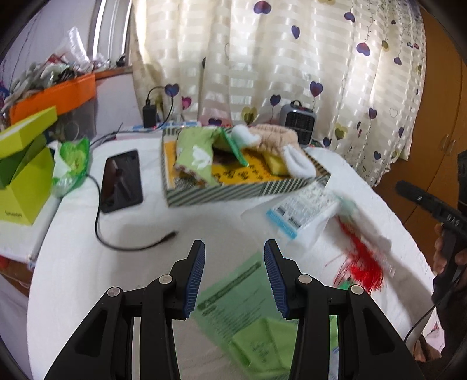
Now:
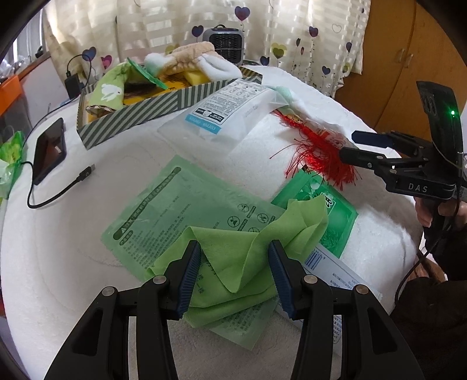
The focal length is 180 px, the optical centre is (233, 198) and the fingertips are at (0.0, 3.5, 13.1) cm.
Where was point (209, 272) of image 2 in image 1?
[272, 349]
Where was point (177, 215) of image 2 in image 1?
[255, 305]
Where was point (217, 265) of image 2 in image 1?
[279, 346]
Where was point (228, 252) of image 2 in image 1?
[289, 337]
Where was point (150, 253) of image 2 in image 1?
[229, 327]
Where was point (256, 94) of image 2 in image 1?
[328, 206]
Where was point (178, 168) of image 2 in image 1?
[259, 263]
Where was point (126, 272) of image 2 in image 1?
[205, 337]
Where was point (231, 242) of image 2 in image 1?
[292, 331]
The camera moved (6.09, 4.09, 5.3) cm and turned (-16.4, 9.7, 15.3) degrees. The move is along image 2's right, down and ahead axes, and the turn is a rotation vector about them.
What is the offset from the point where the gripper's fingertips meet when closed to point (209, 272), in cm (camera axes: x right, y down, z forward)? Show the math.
Same point in image 1: (272, 349)
Lens distortion: too large to triangulate
Depth by eye ≈ 11.2 cm
Right of the camera ≈ -1.6 cm
Down from the camera ≈ 4.9 cm
Offset = (right, down, depth) - fingertips = (-1.6, 4.9, 11.2) - (0.0, 3.5, 13.1) = (-1.6, 1.4, -1.9) cm
If I closed now, would that point be between the fingertips? yes
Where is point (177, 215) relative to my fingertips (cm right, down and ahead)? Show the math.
Same point in image 1: (255, 305)
Lens distortion: too large to triangulate
Depth by eye ≈ 14.4 cm
Right of the camera = (x - centre x) · depth / focal length = (177 - 233) · 14.4 / 180 = -4.5 cm
Down from the camera = (y - centre y) · depth / focal length = (215 - 198) · 14.4 / 180 = 1.4 cm
Offset = (right, down, depth) - fingertips = (-4.5, 1.4, 14.4) - (0.0, 3.5, 13.1) = (-4.5, -2.1, 1.3) cm
If I closed now, would that point be between the fingertips? no
